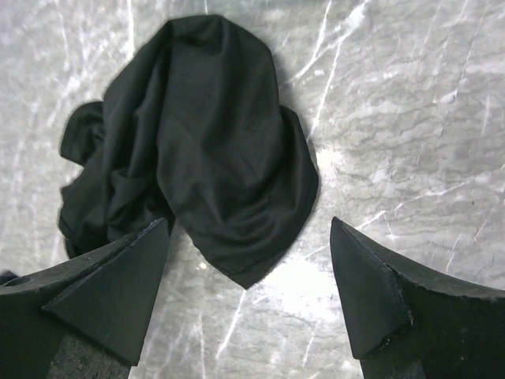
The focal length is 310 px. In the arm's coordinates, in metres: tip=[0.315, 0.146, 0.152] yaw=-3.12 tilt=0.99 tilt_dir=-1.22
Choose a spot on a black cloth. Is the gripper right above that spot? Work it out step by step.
Black cloth: at (190, 140)
Where the gripper would land: (324, 214)
Gap right in the picture ≈ -0.105 m
Gap up in the picture ≈ 0.065 m
Picture right, in the arm's axes = (cos(yaw), sin(yaw)) = (cos(-3.12), sin(-3.12)) = (-1.000, -0.022)
Picture up, in the arm's axes = (-sin(yaw), cos(yaw)) = (0.022, -1.000)
Move = gap right * picture right + gap up * picture up = -0.105 * (-1.000, -0.022) + 0.065 * (0.022, -1.000) = (0.106, -0.063) m
Target = tip + move = (0.315, 0.146) + (0.106, -0.063) = (0.421, 0.083) m
Length of the move = sqrt(0.106^2 + (-0.063)^2) = 0.123 m
Lined up (within 0.02 m)? 0.123 >= 0.02, so no
